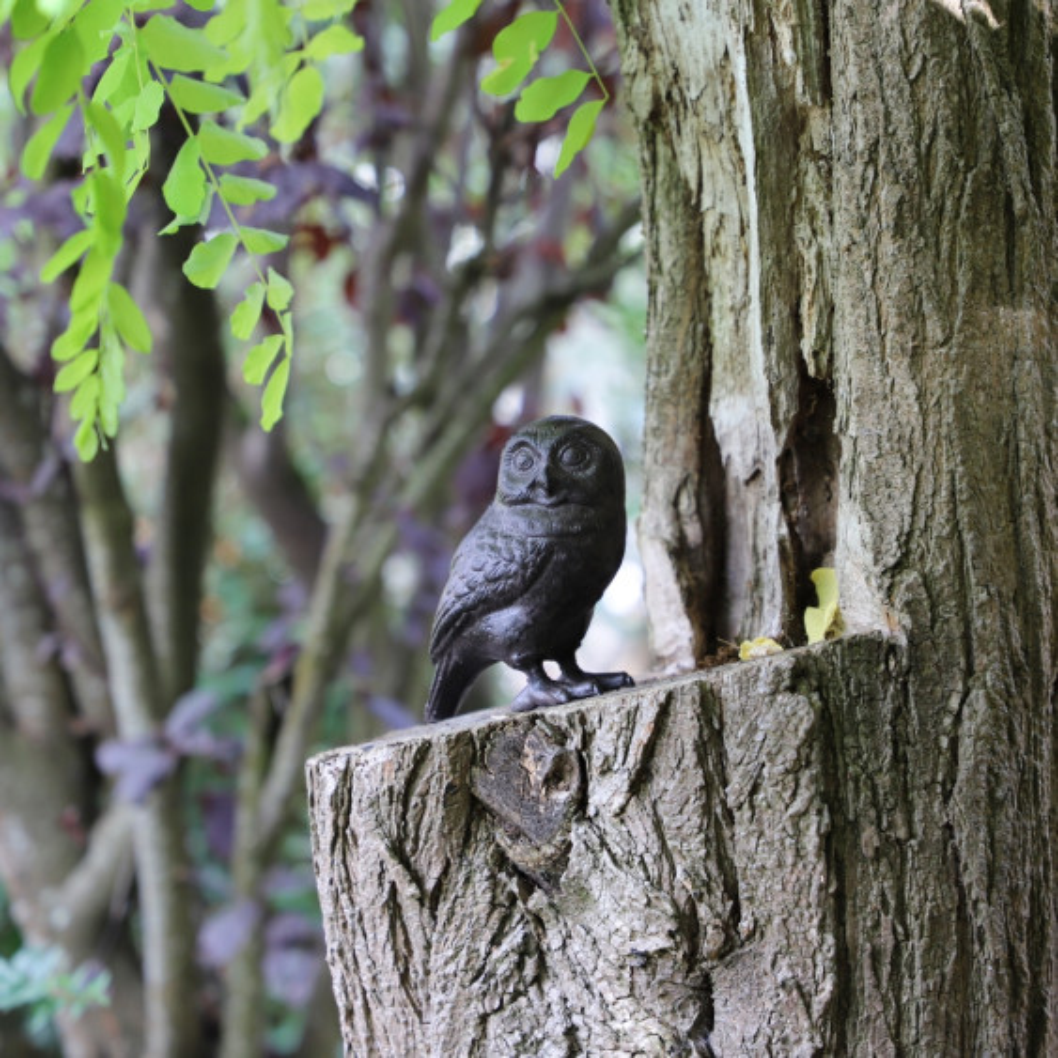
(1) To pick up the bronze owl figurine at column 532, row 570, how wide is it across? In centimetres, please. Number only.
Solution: 6.6
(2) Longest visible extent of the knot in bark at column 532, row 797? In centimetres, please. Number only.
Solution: 6.7
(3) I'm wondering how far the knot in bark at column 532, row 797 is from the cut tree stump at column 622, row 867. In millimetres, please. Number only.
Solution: 48
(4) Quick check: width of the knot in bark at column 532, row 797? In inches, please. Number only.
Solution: 1.7
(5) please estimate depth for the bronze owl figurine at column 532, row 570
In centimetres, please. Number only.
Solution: 78.4
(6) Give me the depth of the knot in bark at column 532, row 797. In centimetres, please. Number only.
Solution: 74.7
